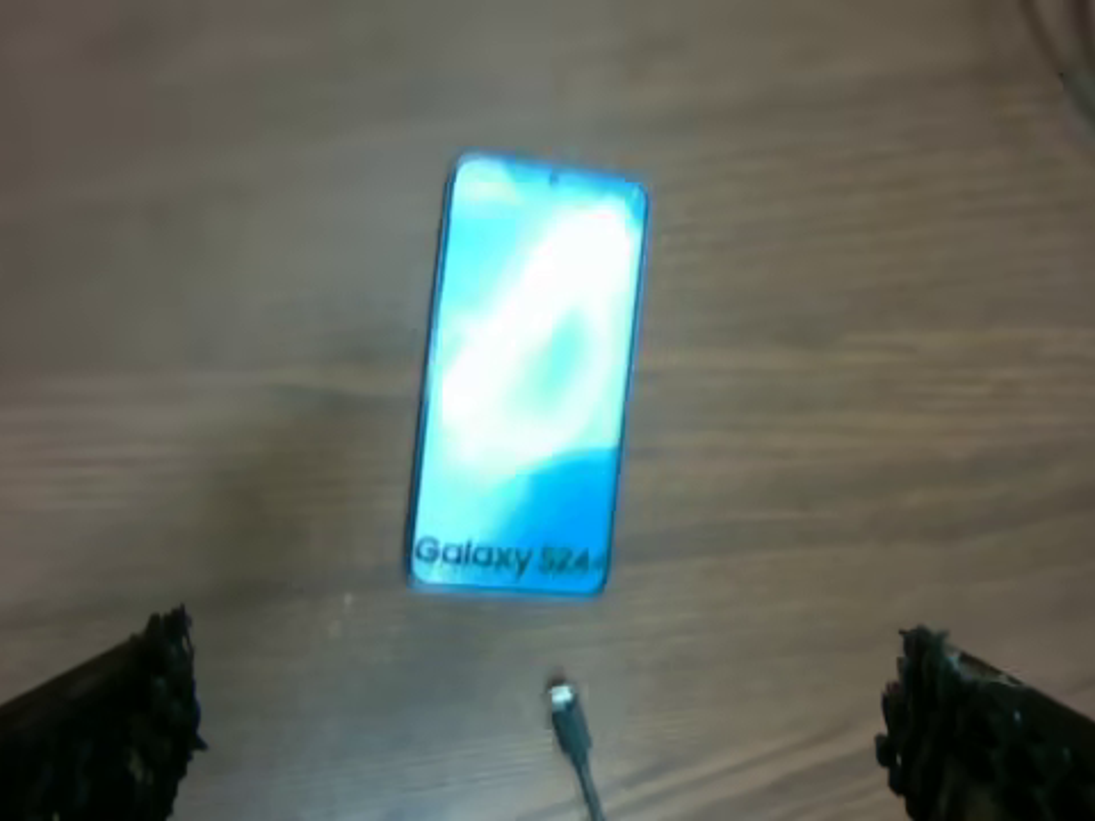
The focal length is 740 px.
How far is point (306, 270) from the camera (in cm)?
25.8
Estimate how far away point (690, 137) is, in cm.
28.6
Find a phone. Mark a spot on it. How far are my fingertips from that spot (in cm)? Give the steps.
Where the fingertips would meet: pixel (546, 675), depth ~ 9.5 cm
Phone: pixel (544, 224), depth ~ 26.9 cm
Forward = object depth - fingertip depth = 26.9 - 9.5 = 17.4 cm
Right of the fingertips ~ -0.3 cm
Down from the fingertips ~ -10.2 cm
Straight-line distance = sqrt(forward**2 + right**2 + down**2) = sqrt(17.4**2 + (-0.3)**2 + (-10.2)**2) = 20.2 cm
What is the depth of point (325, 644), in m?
0.26
